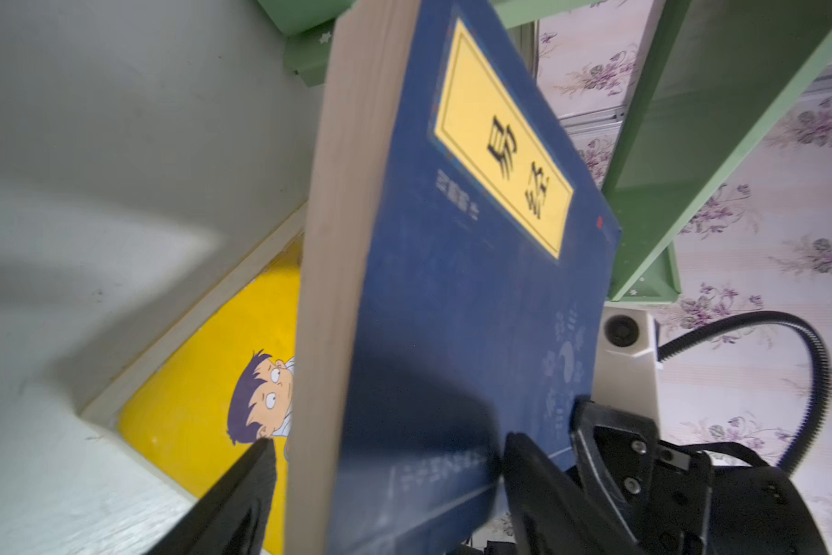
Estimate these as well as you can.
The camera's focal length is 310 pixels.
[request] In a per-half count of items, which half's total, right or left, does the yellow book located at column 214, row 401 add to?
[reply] left
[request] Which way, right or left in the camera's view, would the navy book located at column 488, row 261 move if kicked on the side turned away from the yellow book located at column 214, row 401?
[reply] left
